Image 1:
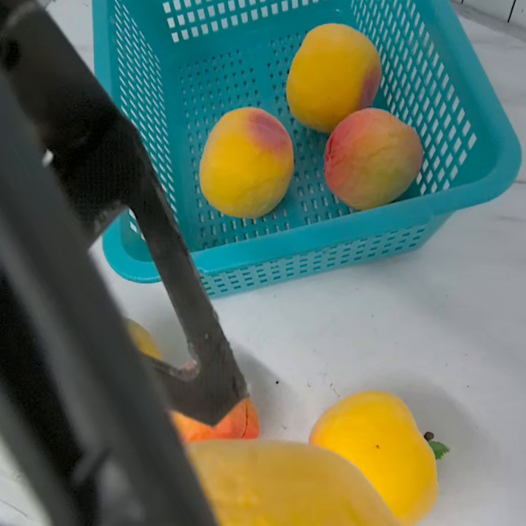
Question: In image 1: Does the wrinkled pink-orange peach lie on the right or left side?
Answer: right

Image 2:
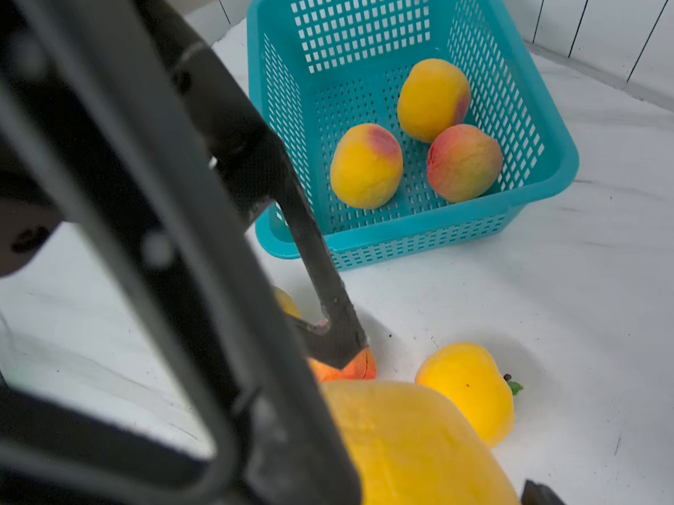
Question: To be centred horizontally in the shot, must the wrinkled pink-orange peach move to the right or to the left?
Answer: left

